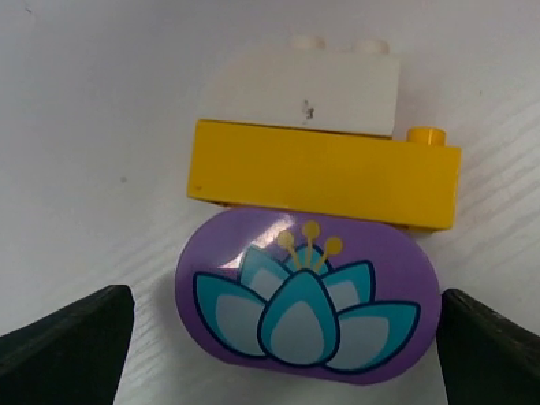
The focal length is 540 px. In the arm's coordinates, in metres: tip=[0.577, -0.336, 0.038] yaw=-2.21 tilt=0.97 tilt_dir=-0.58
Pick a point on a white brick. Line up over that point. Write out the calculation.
White brick: at (302, 93)
Spot straight below the gripper: (279, 299)
Error right in the picture ≈ 0.008 m
Error up in the picture ≈ 0.047 m
Picture right, in the arm's axes = (cos(yaw), sin(yaw)) = (cos(-2.21), sin(-2.21)) = (-0.597, -0.803)
Picture up, in the arm's axes = (-sin(yaw), cos(yaw)) = (0.803, -0.597)
Move = error right · picture right + error up · picture up = 0.008 · (-0.597, -0.803) + 0.047 · (0.803, -0.597) = (0.033, -0.034) m
Goal = tip + move = (0.577, -0.336) + (0.033, -0.034) = (0.610, -0.370) m
Distance to move = √(0.033² + (-0.034)²) = 0.047 m
Lined up before the move (within 0.02 m)? 0.047 ≥ 0.02, so no
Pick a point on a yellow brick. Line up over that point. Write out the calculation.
Yellow brick: at (326, 175)
Spot straight below the gripper: (279, 299)
Error right in the picture ≈ 0.014 m
Error up in the picture ≈ 0.028 m
Picture right, in the arm's axes = (cos(yaw), sin(yaw)) = (cos(-2.21), sin(-2.21)) = (-0.597, -0.803)
Picture up, in the arm's axes = (-sin(yaw), cos(yaw)) = (0.803, -0.597)
Move = error right · picture right + error up · picture up = 0.014 · (-0.597, -0.803) + 0.028 · (0.803, -0.597) = (0.014, -0.028) m
Goal = tip + move = (0.577, -0.336) + (0.014, -0.028) = (0.591, -0.364) m
Distance to move = √(0.014² + (-0.028)²) = 0.031 m
Lined up before the move (within 0.02 m)? 0.031 ≥ 0.02, so no
